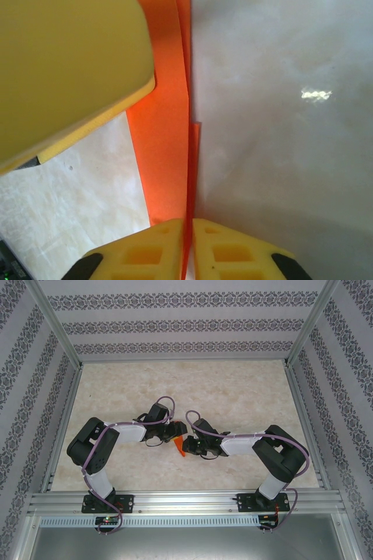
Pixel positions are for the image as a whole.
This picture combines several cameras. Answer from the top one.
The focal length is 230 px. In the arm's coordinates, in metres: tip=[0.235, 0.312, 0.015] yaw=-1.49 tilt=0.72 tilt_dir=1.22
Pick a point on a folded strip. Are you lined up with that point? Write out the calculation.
Folded strip: at (166, 158)
Spot straight below the gripper: (193, 225)
Error right in the picture: about -0.015 m
Error up in the picture: about 0.026 m
Picture right, in the arm's axes = (cos(yaw), sin(yaw)) = (cos(-1.49), sin(-1.49)) = (0.081, -0.997)
Picture up, in the arm's axes = (-sin(yaw), cos(yaw)) = (0.997, 0.081)
Move = error right * picture right + error up * picture up = -0.015 * (0.081, -0.997) + 0.026 * (0.997, 0.081) = (0.025, 0.017) m
Target = tip + move = (0.235, 0.312) + (0.025, 0.017) = (0.260, 0.329) m
Length of the move = sqrt(0.025^2 + 0.017^2) = 0.030 m
Lined up (within 0.02 m)? 0.030 >= 0.02, so no
